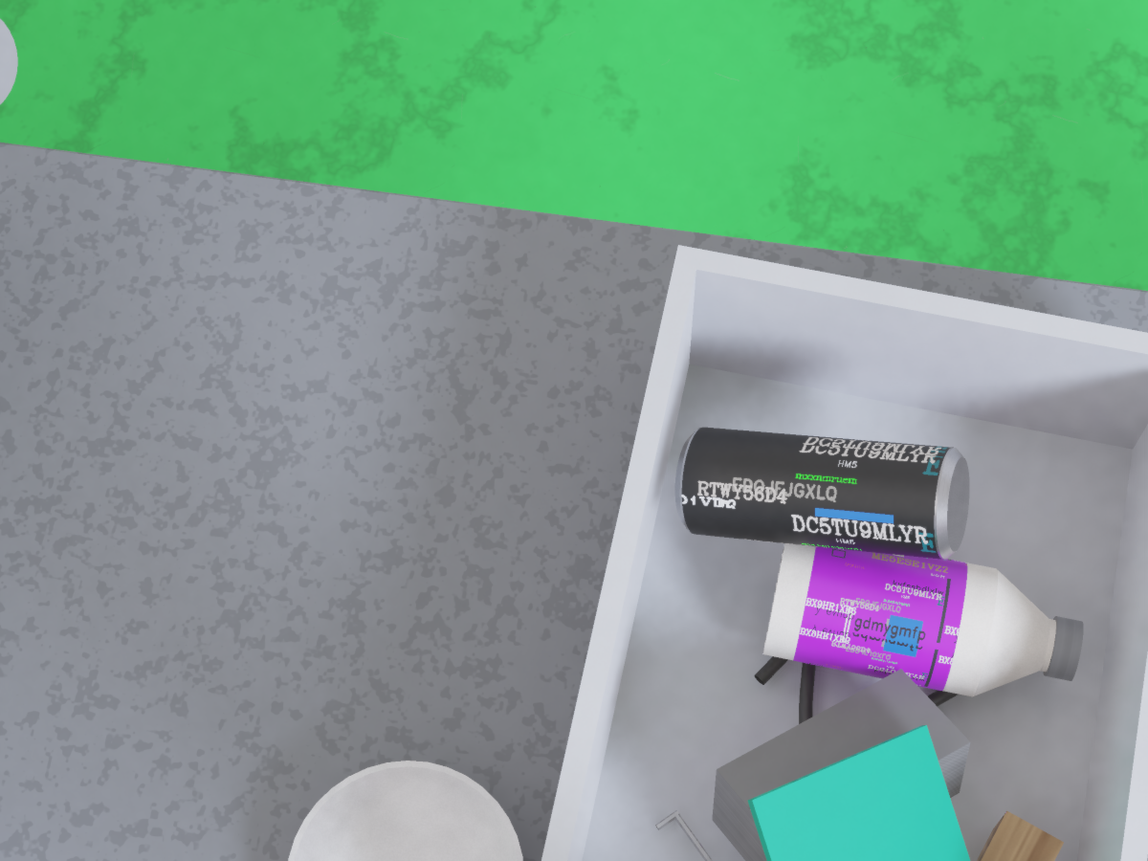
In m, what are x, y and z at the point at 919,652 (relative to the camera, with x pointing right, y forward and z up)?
(0.167, 1.084, -0.107)

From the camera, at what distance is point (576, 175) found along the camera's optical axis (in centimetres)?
214.0

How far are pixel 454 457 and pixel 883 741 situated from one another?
0.287 metres

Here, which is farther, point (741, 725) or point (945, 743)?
point (741, 725)

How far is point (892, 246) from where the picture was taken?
2107mm

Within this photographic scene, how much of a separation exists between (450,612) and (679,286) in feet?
0.693

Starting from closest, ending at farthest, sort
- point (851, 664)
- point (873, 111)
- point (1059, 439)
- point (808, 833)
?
point (808, 833), point (851, 664), point (1059, 439), point (873, 111)

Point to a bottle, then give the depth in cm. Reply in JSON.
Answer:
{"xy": [915, 621], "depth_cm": 108.1}

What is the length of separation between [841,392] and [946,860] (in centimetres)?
27.0

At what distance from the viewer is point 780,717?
113.4 centimetres

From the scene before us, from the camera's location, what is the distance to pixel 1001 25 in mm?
2192

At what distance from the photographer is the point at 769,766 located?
1.051m

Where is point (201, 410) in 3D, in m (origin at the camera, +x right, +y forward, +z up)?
(-0.199, 1.204, 0.010)

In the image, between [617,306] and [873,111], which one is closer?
[617,306]

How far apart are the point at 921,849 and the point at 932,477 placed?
0.562 feet

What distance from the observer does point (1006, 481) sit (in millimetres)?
1178

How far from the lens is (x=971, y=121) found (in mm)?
2154

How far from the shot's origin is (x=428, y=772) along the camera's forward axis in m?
1.101
